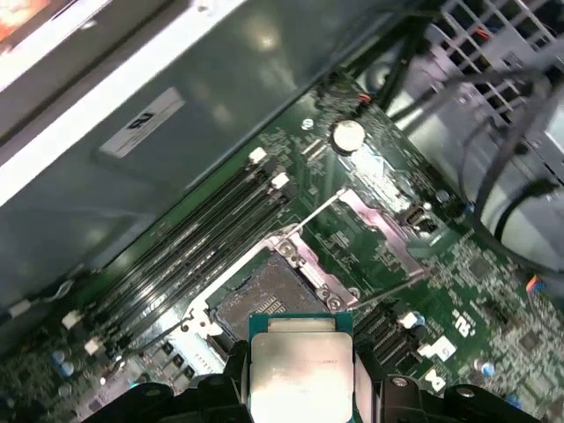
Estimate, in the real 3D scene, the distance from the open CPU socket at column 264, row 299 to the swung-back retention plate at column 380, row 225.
Roughly 8.9 centimeters
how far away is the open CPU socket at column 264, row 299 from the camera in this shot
Roughly 22.2 centimeters
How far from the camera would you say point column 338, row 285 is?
Roughly 21.9 centimeters
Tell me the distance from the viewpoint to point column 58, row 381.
Roughly 22.0 centimeters
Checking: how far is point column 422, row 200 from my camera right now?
Roughly 23.0 centimeters
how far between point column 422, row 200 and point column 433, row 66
Roughly 10.2 centimeters
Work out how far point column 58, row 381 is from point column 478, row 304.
Roughly 27.6 centimeters
